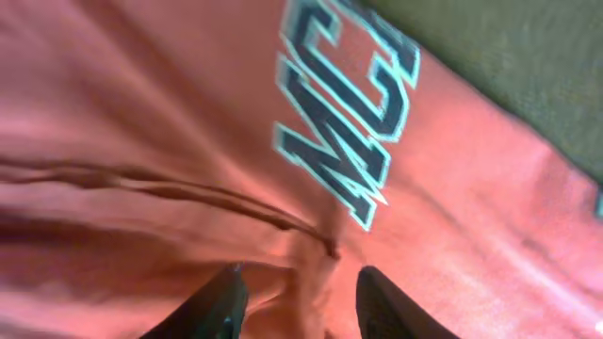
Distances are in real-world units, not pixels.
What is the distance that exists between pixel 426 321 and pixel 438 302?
0.078 m

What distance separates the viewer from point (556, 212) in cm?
11.5

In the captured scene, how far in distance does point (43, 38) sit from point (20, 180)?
0.054m

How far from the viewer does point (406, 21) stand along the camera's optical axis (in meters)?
0.105

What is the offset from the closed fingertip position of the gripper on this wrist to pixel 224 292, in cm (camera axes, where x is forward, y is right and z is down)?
(-1.9, -1.8, -0.4)

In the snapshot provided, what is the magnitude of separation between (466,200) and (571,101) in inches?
2.01

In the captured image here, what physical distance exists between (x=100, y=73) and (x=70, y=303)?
89 mm

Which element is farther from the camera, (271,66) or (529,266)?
(529,266)

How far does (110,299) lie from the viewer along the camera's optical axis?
4.69 inches

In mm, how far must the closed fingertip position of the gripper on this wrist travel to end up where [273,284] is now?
32

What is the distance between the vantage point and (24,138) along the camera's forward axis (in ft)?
0.379

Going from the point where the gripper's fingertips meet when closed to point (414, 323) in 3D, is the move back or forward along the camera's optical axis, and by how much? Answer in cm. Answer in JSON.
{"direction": "back", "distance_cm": 3.5}

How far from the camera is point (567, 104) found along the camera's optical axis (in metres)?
0.108

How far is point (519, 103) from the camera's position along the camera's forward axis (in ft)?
0.358

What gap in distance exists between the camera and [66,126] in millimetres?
117

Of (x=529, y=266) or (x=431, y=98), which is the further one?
(x=529, y=266)

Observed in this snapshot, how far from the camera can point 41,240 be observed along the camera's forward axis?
0.119 meters

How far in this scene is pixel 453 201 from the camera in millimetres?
109

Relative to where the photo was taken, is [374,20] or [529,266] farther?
[529,266]

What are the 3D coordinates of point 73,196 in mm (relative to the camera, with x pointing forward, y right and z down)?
(117, -87, 11)

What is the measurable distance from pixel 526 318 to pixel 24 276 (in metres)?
0.203

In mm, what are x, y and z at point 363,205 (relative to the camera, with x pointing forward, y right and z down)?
(108, 23, 13)

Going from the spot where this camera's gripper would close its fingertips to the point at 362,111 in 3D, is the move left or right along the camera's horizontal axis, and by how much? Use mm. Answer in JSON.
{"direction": "right", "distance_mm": 20}

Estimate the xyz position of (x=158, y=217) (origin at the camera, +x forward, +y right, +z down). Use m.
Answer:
(0.119, -0.055, 0.019)

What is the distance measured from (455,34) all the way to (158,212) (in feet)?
0.416
